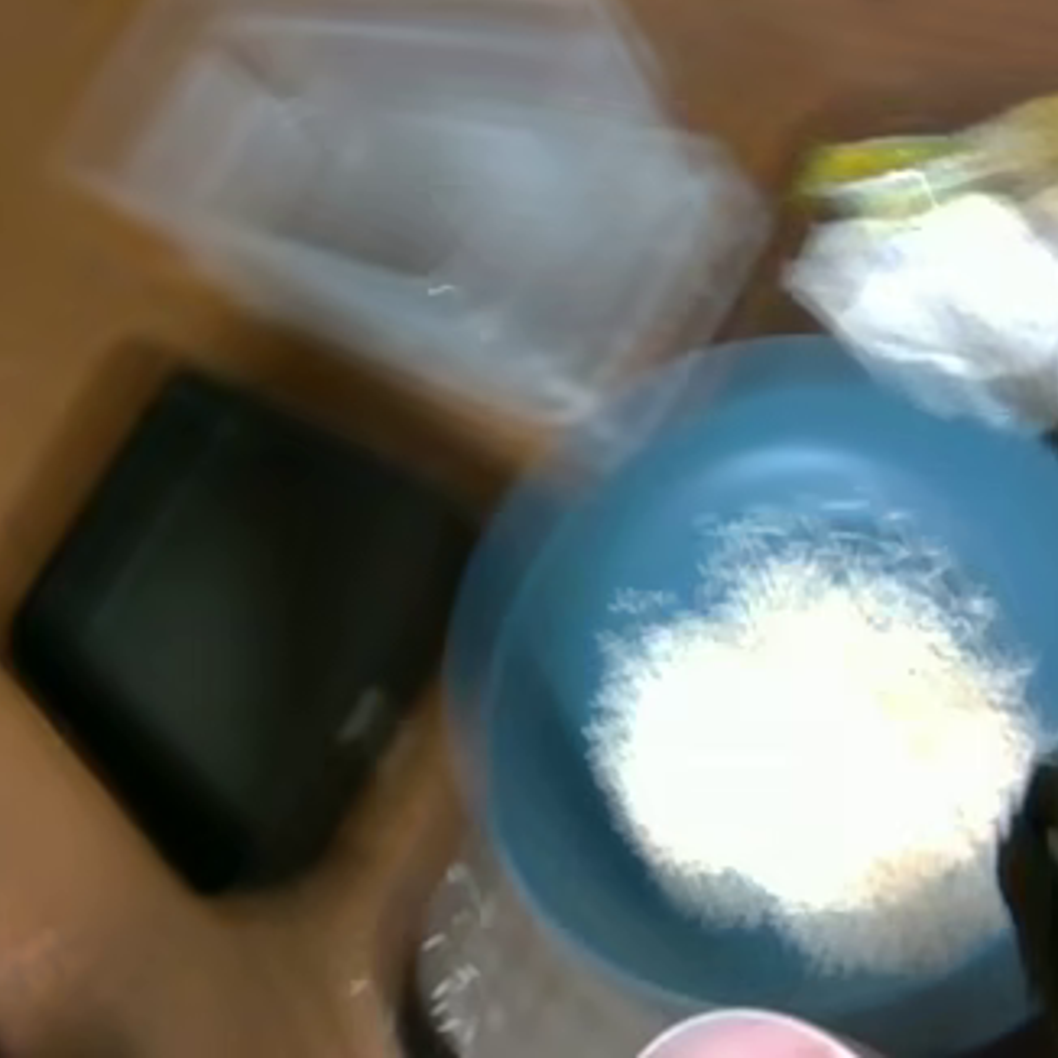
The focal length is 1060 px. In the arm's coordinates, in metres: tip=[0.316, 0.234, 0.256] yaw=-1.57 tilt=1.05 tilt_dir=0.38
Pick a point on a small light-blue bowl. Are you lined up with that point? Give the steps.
Small light-blue bowl: at (787, 436)
Spot straight below the gripper: (986, 990)
Gap right in the image ~ -0.025 m
Gap up in the image ~ 0.173 m
Image right, in the arm's axes = (cos(yaw), sin(yaw)) = (cos(-1.57), sin(-1.57)) = (0.001, -1.000)
Image up, in the arm's axes = (-sin(yaw), cos(yaw)) = (1.000, 0.001)
Move = gap right * image right + gap up * image up = -0.025 * (0.001, -1.000) + 0.173 * (1.000, 0.001) = (0.173, 0.025) m
Goal = tip + move = (0.316, 0.234) + (0.173, 0.025) = (0.489, 0.259) m
Length of the move = sqrt(0.173**2 + 0.025**2) = 0.175 m
Lined up (within 0.02 m)? 0.175 >= 0.02, so no
